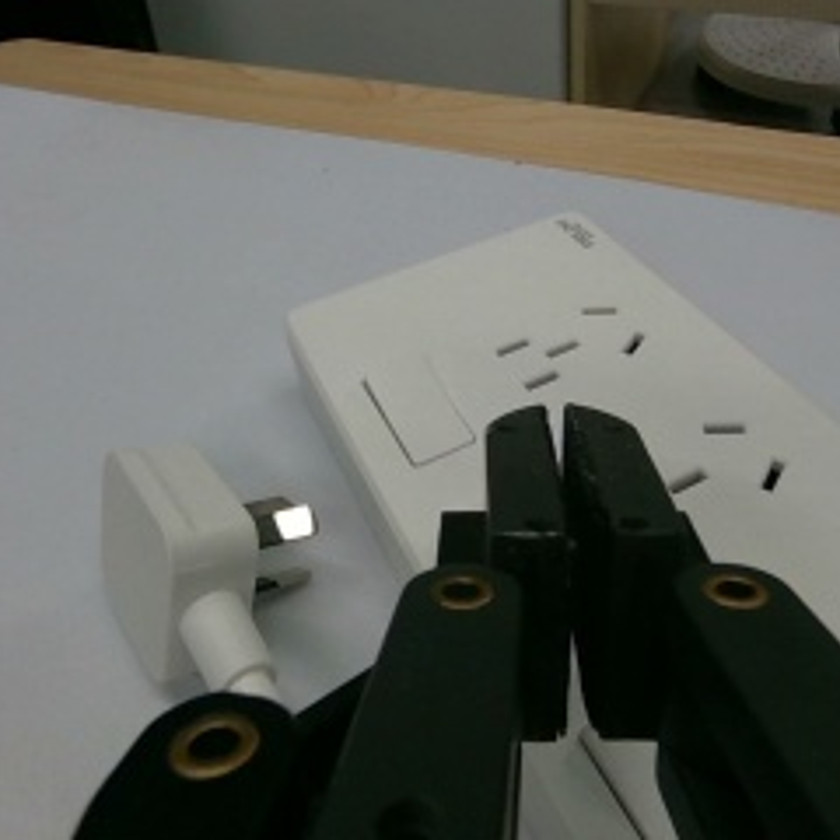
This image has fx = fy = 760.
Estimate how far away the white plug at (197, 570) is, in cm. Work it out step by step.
Physical size: about 3.7 cm
Opposite edges: (181, 677), (213, 473)
Apparent size = sqrt((213 - 181)^2 + (677 - 473)^2) = 206 px
Depth = focal length * physical size / apparent size = 760 * 3.7 / 206 = 13.7 cm
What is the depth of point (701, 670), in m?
0.064
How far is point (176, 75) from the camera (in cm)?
42.0
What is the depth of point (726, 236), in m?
0.237
